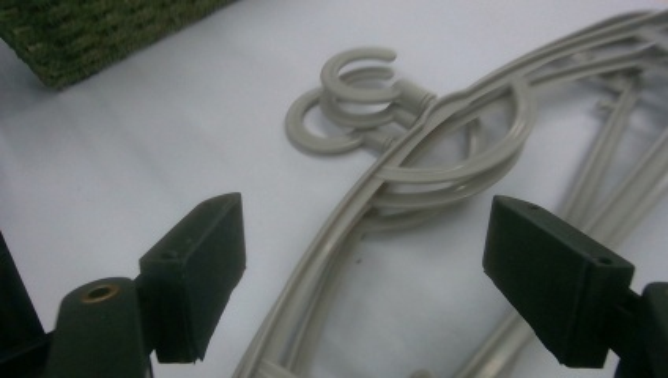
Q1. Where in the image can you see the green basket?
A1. [95, 37]

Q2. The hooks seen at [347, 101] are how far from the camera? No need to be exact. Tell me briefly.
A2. Depth: 227 millimetres.

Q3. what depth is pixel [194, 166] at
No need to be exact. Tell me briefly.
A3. 224 millimetres from the camera.

